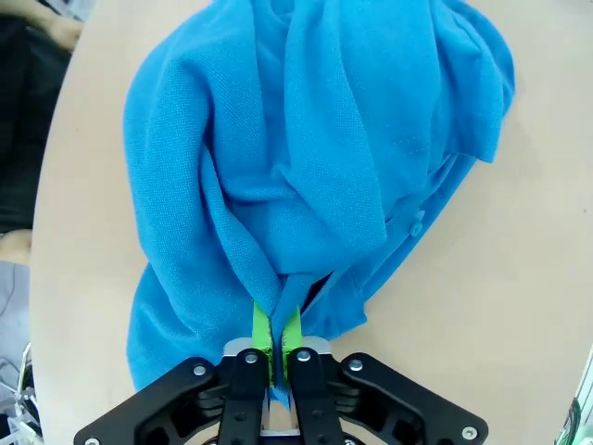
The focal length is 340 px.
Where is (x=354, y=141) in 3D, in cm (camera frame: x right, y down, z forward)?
(2.5, -3.4, 12.6)

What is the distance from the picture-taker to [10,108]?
322mm

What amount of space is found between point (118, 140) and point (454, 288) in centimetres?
31.4

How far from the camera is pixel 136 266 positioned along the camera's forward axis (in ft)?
0.880

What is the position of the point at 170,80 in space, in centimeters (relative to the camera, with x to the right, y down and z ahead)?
(-4.5, -5.6, 11.3)

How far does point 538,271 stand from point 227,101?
273 mm

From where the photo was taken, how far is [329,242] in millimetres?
138

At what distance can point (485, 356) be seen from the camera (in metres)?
0.235

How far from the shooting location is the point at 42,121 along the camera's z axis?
0.384m

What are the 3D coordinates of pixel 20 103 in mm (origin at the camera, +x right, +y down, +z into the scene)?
(-378, -176, 338)

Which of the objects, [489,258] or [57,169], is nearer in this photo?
[489,258]

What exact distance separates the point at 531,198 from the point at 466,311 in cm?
11.0

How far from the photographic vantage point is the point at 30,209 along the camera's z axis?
416 millimetres

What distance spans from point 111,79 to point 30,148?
22.7cm

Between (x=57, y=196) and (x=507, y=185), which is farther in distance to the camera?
(x=57, y=196)

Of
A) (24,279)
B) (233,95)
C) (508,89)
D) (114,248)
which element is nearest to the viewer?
(233,95)

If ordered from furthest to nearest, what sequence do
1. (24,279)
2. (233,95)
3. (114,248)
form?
(24,279) → (114,248) → (233,95)

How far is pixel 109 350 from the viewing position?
27.3cm

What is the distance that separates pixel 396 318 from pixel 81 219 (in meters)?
0.292

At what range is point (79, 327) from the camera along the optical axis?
0.909 feet

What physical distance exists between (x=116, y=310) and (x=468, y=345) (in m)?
0.306

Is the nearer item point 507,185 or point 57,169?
point 507,185

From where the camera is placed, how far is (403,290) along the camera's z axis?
24.4cm
